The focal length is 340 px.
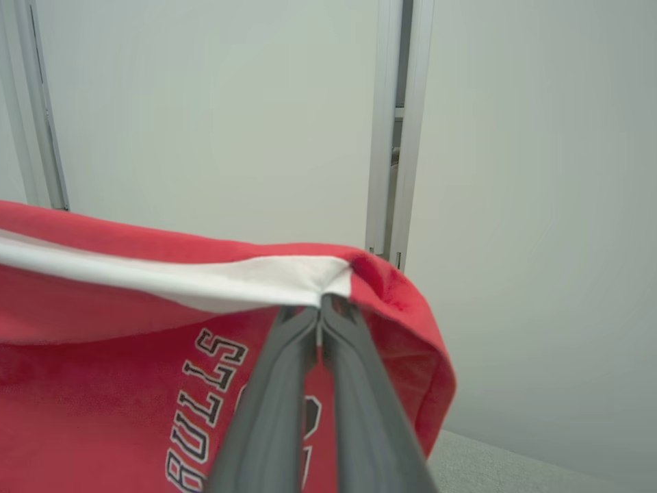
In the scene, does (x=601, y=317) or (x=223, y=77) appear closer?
(x=601, y=317)

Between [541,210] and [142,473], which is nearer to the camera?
[142,473]

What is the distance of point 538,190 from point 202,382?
1.507 ft

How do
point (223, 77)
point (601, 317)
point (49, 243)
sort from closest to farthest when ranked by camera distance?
point (49, 243) < point (601, 317) < point (223, 77)

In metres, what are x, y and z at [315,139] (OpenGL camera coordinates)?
(-0.021, 0.171, -0.537)

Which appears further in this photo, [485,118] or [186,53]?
[186,53]

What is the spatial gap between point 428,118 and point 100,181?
70.4cm

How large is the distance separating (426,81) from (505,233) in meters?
0.229

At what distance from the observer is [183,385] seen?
0.445 feet

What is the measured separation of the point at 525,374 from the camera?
0.515 m

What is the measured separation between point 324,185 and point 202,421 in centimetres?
45.4

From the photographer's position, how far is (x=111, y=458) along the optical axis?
0.149 metres

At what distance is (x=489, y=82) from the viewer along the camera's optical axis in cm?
42.4

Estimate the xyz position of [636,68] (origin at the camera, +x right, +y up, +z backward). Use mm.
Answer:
(333, 193, -368)

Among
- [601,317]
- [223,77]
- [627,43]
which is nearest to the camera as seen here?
[627,43]

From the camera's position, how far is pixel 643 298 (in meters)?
0.429

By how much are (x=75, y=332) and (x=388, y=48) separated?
473mm

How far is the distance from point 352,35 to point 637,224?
1.417 feet

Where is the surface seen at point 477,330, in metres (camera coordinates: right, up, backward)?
(0.223, -0.126, -0.521)

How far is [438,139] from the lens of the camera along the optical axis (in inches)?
18.16

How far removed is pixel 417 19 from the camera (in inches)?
16.74

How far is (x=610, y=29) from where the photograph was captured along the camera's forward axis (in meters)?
0.366

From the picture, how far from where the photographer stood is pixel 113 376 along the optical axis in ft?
0.506
